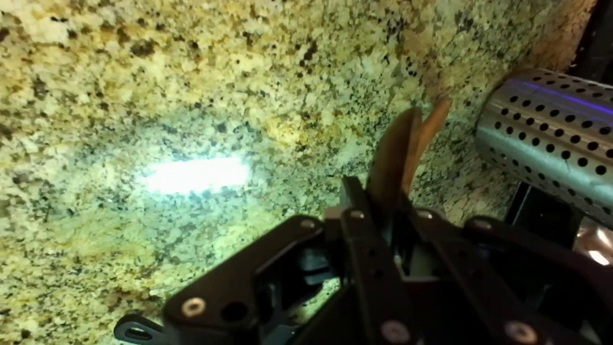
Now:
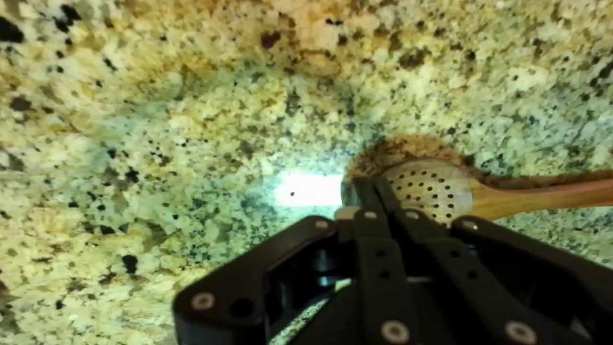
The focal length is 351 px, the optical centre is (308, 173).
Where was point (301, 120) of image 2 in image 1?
[53, 102]
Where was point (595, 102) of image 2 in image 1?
[309, 78]
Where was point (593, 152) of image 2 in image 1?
[320, 115]
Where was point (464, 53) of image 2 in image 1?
[188, 44]
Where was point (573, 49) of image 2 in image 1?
[276, 39]
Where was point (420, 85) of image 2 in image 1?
[157, 69]
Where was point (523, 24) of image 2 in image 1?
[229, 20]
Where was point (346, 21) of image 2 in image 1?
[71, 18]
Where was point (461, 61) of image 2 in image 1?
[187, 49]
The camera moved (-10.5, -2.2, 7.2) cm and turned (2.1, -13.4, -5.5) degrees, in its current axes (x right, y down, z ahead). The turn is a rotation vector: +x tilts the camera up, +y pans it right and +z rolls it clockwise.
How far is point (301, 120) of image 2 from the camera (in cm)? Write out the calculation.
In image 1: (53, 102)
Lens distortion: small
With the camera's turn undone = (53, 102) rotated by (-2.1, 13.4, 5.5) degrees = (169, 106)
Disparity in x = 169 - 301 = -132 px
Pixels from centre = 169 - 308 = -139 px
Depth = (focal length * move right - pixels from centre * move ahead) / disparity = (351 * (-10.5) - (-139) * 7.2) / (-132) = (-3685.5 - (-1000.8)) / (-132) = -2684.7 / (-132) = 20.3 cm
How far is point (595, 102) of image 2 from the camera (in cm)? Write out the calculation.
In image 1: (309, 78)
Lens distortion: small
With the camera's turn undone = (309, 78) rotated by (-2.1, 13.4, 5.5) degrees = (401, 94)
Disparity in x = 401 - 595 = -194 px
Pixels from centre = 401 - 308 = 93 px
Depth = (focal length * move right - pixels from centre * move ahead) / disparity = (351 * (-10.5) - 93 * 7.2) / (-194) = (-3685.5 - 669.6) / (-194) = -4355.1 / (-194) = 22.4 cm
